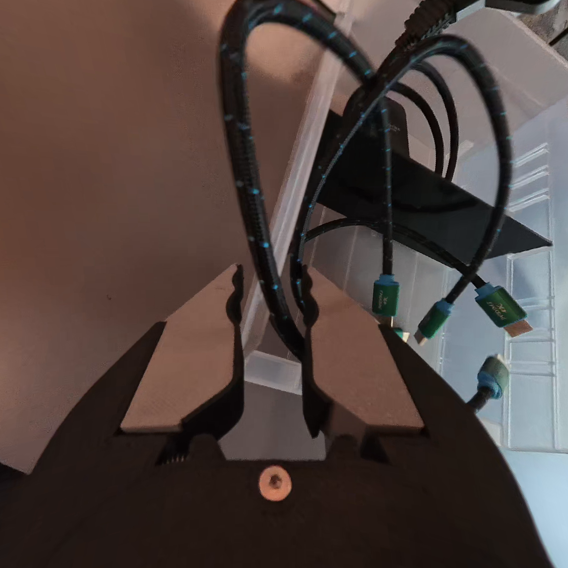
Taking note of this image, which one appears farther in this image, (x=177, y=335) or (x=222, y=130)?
(x=222, y=130)

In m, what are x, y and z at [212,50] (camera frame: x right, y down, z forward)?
(-0.061, -0.195, 0.237)

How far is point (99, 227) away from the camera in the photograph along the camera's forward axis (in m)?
0.174

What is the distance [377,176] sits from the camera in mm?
190

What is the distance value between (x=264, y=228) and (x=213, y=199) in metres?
0.143

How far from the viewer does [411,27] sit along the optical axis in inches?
7.60

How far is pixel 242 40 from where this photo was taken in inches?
2.80

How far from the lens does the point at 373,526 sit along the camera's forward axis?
0.144 feet

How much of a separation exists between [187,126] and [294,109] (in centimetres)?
10.0

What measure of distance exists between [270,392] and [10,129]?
23.5 centimetres

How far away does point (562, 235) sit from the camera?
0.690 ft

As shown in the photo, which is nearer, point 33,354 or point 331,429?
point 331,429

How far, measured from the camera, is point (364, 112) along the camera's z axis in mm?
110

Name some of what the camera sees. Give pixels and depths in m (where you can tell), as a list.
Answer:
- black panel (461, 214): 0.205 m
- switch (393, 124)

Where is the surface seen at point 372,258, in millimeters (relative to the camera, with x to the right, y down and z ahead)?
(78, -22, 250)

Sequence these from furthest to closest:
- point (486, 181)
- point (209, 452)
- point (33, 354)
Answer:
1. point (486, 181)
2. point (33, 354)
3. point (209, 452)

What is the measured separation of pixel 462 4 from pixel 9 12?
29.2 centimetres

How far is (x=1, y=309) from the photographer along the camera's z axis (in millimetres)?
146
